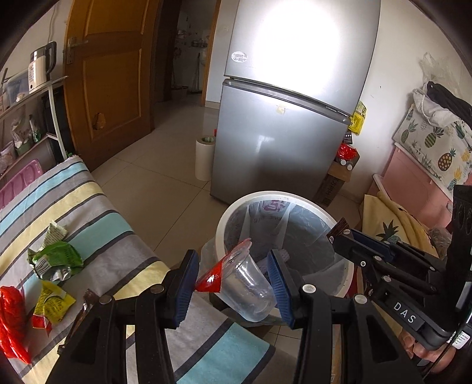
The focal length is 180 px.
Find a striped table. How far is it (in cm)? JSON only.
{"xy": [97, 236], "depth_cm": 17.9}
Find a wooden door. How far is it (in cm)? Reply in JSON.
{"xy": [112, 80], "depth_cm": 80.4}
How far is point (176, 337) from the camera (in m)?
0.126
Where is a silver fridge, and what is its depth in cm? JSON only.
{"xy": [283, 118], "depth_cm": 56.2}
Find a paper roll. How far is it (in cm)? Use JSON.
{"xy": [204, 158], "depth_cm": 97.6}
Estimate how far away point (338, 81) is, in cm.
40.6
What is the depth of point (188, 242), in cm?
78.1
